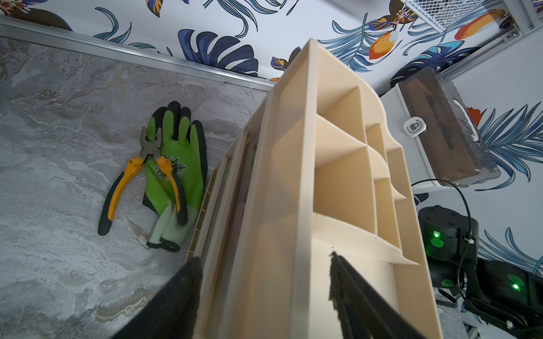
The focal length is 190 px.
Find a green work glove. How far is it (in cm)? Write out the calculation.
Location: (183, 141)
Edge pixels: (170, 251), (180, 106)
Size in pixels = √((180 − 170)² + (251 − 106)²) = 145 px
Real size ≈ 23.5 cm
Distance = focal length × real size / size in pixels = 190 × 23.5 / 145 = 30.8 cm
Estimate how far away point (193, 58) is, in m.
0.45
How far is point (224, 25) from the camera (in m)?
0.39
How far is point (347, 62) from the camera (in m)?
0.55
